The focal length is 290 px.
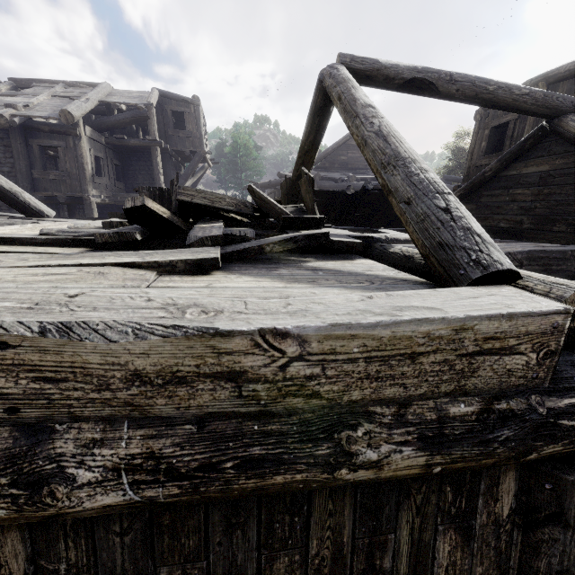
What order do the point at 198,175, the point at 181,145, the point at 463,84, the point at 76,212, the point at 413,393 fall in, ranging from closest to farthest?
the point at 413,393 → the point at 463,84 → the point at 76,212 → the point at 181,145 → the point at 198,175

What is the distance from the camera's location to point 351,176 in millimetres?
17000

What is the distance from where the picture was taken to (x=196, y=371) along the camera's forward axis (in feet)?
3.67

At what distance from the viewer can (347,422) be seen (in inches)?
48.7

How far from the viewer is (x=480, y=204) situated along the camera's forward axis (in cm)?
755

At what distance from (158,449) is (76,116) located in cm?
1527

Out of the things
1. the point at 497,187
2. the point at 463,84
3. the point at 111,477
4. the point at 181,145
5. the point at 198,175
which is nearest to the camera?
the point at 111,477

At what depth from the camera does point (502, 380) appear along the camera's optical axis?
1.37 m

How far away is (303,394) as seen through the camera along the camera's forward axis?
3.93ft

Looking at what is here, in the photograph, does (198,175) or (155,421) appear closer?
(155,421)

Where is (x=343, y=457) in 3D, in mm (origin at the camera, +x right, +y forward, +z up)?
(237, 1213, -718)

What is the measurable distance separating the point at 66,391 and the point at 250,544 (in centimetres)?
110

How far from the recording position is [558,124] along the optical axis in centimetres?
570

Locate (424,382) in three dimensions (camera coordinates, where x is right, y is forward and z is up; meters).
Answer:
(0.62, 1.30, -0.43)

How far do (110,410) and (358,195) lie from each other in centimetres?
816

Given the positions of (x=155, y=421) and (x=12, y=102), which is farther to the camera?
(x=12, y=102)

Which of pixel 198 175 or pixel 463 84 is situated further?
pixel 198 175

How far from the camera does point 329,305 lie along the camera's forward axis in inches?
55.0

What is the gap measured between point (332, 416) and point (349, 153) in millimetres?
20616

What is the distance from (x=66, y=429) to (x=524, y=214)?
8325 millimetres

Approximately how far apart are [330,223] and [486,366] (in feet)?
29.7

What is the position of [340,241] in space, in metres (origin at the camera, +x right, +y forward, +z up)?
(0.59, 3.20, 0.51)

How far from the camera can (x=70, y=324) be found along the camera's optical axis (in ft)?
3.53
